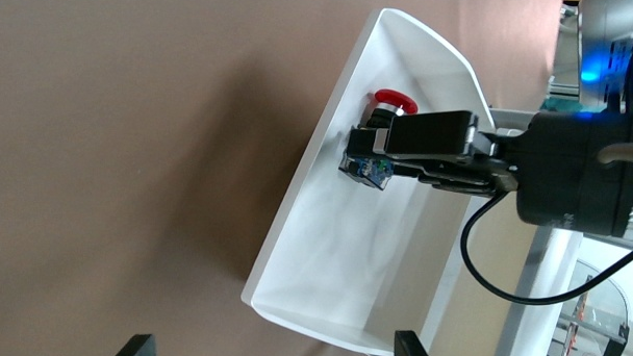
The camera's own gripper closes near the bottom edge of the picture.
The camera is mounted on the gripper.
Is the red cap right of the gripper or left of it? right
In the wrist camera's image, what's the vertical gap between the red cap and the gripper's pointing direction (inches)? 4.9 up
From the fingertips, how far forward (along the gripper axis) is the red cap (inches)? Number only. 7.4
